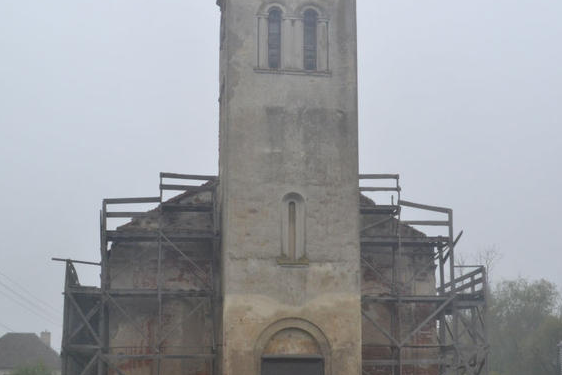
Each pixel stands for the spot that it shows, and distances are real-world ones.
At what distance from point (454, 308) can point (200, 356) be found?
28.1 ft

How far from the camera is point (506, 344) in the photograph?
2673 inches

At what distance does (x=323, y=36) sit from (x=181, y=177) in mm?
6696

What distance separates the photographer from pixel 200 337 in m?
30.7

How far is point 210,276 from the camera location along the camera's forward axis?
31064 mm

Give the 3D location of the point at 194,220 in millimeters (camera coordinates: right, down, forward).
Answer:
(-2968, 1137, 32013)

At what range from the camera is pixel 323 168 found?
29221 mm

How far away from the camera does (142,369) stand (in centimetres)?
3045

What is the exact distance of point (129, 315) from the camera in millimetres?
30752

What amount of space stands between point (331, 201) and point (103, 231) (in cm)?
756

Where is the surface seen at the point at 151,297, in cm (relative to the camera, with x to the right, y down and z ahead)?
(-426, 362, 3062)

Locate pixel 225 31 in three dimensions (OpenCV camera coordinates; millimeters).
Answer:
(-1816, -5116, 30735)

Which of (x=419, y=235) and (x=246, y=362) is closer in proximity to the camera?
(x=246, y=362)

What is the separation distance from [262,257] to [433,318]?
663cm

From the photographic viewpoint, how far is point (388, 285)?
31.8m

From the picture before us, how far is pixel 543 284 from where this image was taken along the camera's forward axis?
6966 centimetres

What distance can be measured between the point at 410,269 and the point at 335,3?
9.53m

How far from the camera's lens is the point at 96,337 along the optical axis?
29293mm

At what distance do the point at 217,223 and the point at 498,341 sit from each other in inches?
1720
